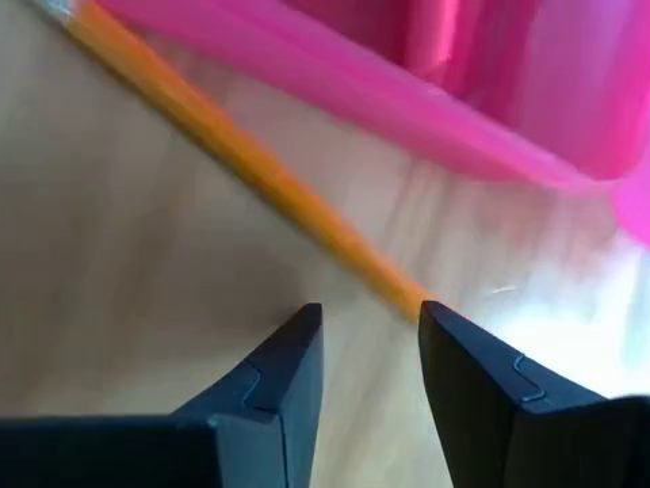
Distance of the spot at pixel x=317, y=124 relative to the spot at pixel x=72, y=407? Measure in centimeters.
Around 8.1 cm
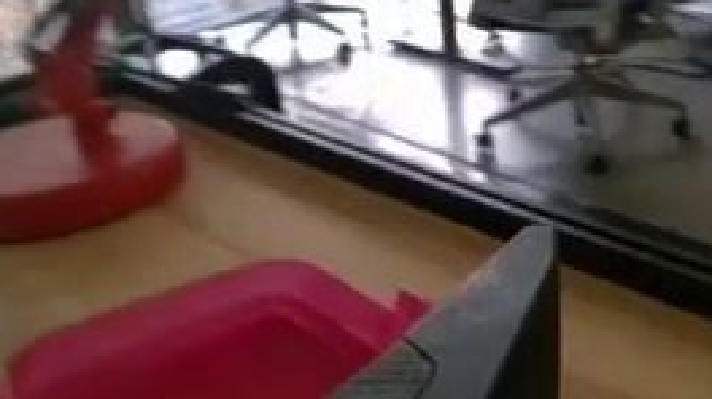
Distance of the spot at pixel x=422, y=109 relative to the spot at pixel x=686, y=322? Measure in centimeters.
Around 257.2 cm
